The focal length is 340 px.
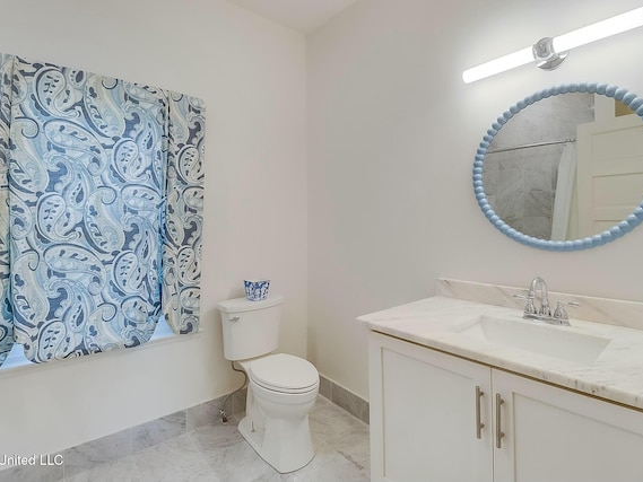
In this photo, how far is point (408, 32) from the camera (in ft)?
6.11

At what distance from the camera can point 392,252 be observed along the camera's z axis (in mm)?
1972

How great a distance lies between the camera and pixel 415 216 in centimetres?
185

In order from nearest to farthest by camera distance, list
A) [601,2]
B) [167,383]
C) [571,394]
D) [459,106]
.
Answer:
[571,394]
[601,2]
[459,106]
[167,383]

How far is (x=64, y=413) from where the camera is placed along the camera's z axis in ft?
5.43

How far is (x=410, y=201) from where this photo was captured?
1.87 m

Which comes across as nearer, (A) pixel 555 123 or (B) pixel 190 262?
(A) pixel 555 123

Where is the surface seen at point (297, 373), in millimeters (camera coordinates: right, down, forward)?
(-123, 684, 1787)

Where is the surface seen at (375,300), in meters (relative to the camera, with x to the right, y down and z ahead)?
(0.33, 0.36, 2.08)

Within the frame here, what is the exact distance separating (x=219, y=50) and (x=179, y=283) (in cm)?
144

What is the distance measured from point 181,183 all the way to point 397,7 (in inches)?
60.7

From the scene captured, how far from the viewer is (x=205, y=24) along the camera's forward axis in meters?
2.07

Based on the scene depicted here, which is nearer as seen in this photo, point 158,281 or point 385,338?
point 385,338

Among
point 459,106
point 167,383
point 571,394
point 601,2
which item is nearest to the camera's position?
point 571,394

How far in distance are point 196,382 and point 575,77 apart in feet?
7.80

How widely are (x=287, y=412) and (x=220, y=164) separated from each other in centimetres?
146

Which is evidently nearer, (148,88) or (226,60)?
(148,88)

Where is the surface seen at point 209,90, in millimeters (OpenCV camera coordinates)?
(-673, -904, 2084)

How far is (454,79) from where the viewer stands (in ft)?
5.49

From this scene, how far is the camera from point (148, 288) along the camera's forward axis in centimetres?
182

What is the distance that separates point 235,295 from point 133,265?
0.63 meters

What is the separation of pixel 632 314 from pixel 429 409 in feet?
2.54

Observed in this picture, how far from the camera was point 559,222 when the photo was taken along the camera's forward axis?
1.35 meters
